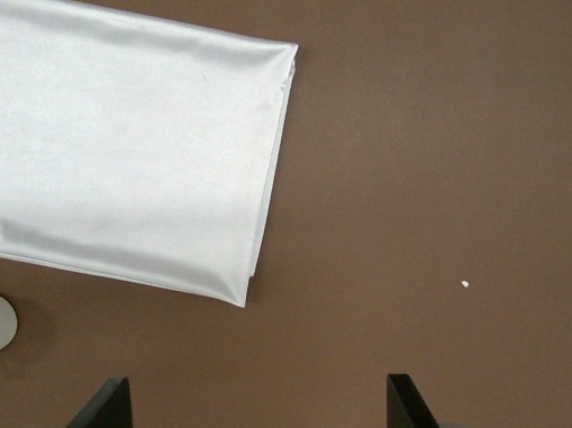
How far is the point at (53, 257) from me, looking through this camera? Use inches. 23.2 in, roughly.
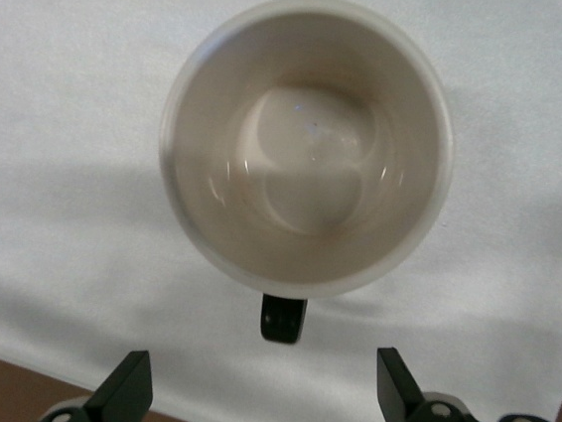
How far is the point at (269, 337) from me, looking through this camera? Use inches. 6.7 in, roughly.
